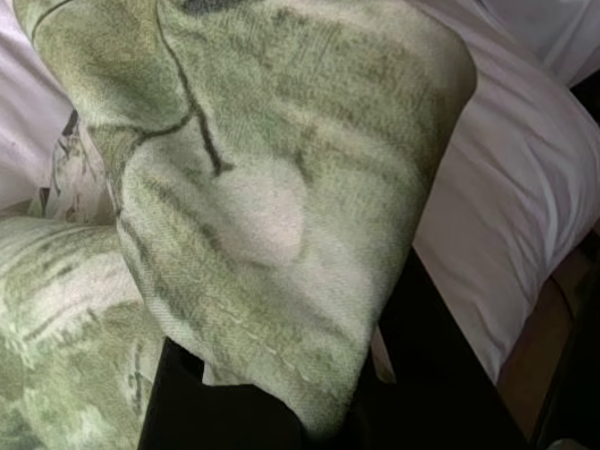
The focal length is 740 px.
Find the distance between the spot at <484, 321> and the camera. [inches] Somewhere near 21.8 inches.
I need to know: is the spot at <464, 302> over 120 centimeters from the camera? nope
